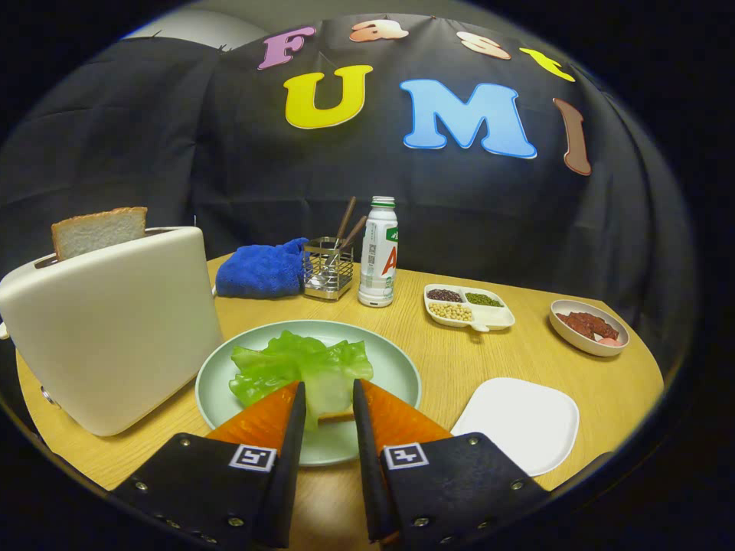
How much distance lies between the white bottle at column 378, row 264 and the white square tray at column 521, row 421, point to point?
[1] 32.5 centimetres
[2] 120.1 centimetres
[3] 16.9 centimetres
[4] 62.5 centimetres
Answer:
1
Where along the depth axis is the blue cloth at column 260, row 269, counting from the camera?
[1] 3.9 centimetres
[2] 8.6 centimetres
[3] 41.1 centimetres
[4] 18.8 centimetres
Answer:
3
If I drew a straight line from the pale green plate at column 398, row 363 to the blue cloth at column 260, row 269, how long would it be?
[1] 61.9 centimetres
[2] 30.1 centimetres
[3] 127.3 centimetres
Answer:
2
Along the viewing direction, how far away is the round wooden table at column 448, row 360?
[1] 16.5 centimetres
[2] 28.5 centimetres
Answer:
2
